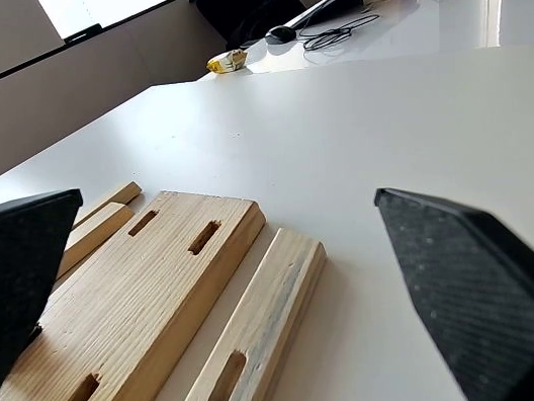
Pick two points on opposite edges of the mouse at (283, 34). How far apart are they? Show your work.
Physical size ≈ 8.6 cm
Edge pixels: (266, 34), (296, 34)
Size in pixels = 296 - 266 = 30 px
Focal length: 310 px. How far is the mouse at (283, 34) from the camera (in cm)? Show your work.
Distance = focal length × physical size / size in pixels = 310 × 8.6 / 30 = 88.9 cm
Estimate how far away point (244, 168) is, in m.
0.375
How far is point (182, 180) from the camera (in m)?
0.406
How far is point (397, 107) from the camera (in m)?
0.357
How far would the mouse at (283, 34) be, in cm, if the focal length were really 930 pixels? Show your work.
Distance = focal length × physical size / size in pixels = 930 × 8.6 / 30 = 266.6 cm
